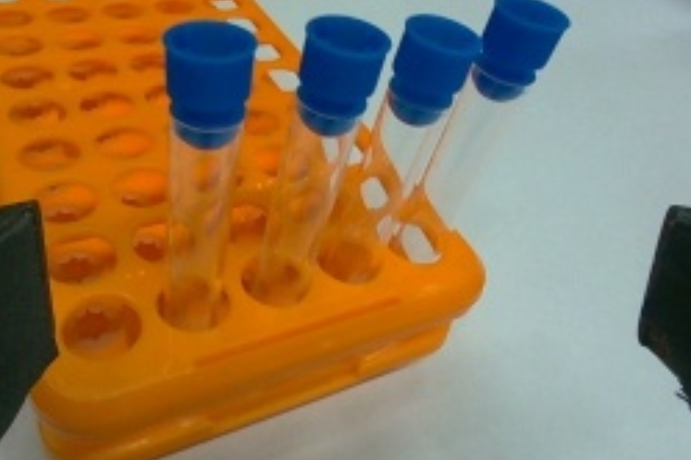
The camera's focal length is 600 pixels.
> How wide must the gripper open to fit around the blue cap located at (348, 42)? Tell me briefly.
About 0.6in across.
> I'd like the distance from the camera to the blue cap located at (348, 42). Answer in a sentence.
I'd say 4.5in.
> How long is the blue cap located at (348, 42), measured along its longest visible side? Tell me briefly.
Around 0.9in, longest side.
